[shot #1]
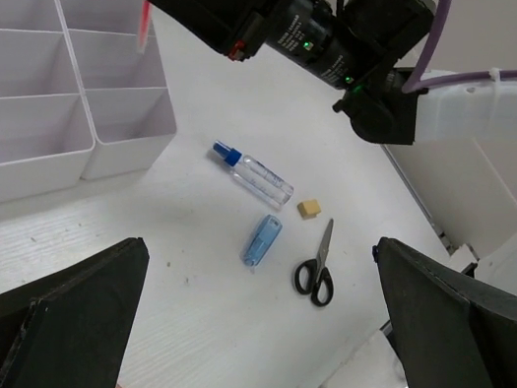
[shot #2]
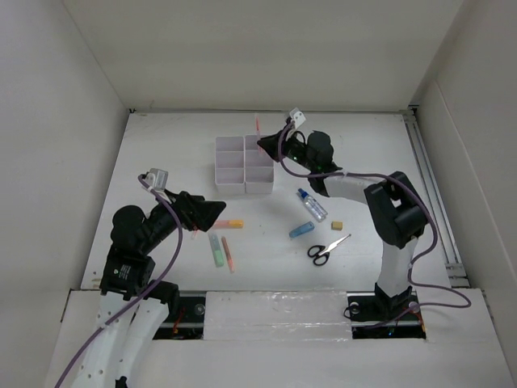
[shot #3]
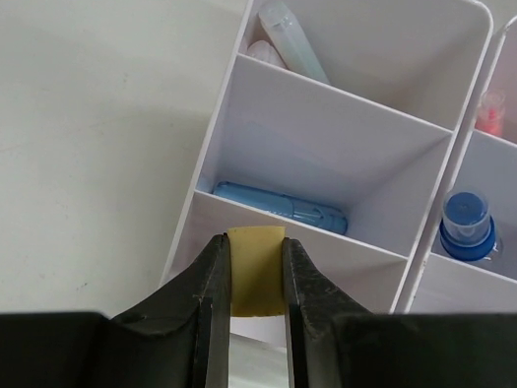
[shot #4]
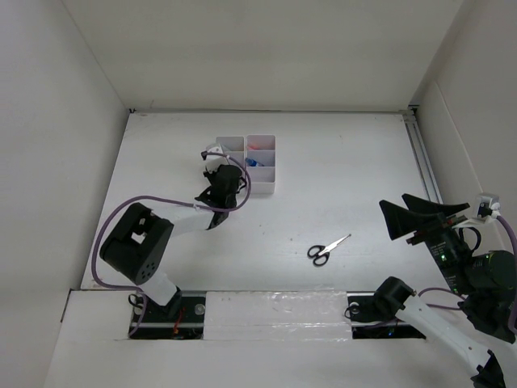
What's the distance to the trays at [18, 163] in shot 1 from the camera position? 32.2 cm.
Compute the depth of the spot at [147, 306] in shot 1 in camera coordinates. 39.0 cm.
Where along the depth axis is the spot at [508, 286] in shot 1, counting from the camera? 45.4 cm.
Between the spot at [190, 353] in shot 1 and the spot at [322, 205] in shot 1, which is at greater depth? The spot at [322, 205] in shot 1.
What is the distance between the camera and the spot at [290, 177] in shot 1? 61.0 cm.
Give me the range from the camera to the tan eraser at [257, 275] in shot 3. 13.6 cm.
